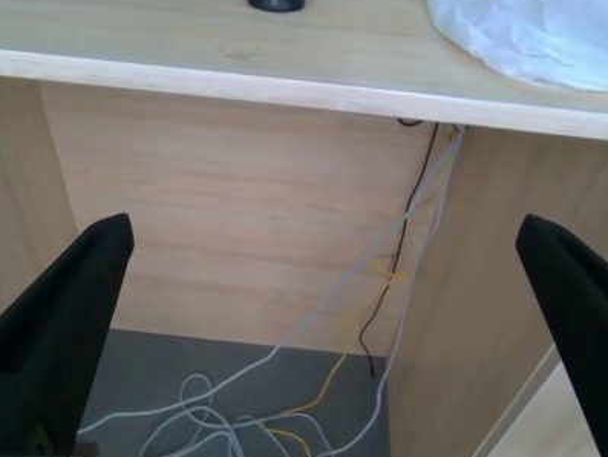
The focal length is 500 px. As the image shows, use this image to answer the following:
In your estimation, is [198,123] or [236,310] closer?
[198,123]

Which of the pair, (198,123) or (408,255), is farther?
(408,255)

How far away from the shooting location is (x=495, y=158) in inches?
29.03

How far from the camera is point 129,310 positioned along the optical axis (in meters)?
1.256

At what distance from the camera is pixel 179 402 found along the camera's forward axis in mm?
1188

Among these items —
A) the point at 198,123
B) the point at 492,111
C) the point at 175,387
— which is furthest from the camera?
the point at 175,387

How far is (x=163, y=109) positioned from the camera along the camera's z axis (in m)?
0.890

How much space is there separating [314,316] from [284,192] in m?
0.371

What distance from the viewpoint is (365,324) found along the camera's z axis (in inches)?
47.99

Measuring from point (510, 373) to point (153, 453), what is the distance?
84.2 cm

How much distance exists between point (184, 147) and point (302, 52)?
2.034 ft

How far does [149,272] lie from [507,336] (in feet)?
2.655

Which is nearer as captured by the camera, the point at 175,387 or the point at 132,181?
the point at 132,181

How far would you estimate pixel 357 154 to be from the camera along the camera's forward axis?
0.930 metres

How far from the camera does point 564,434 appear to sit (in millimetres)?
596

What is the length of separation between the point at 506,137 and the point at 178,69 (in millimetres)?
530

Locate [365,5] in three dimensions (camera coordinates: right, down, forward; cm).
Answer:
(5.6, -20.5, 47.2)

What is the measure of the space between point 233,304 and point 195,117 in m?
0.496

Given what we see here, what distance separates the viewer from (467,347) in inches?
29.68

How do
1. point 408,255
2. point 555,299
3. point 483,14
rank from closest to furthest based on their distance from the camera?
point 555,299
point 483,14
point 408,255

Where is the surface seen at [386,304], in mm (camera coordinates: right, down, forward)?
(189, 174, 1155)

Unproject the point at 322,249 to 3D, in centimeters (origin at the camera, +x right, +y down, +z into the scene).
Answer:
(3.9, 4.4, 108.0)

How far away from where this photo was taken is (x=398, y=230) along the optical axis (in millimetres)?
1021
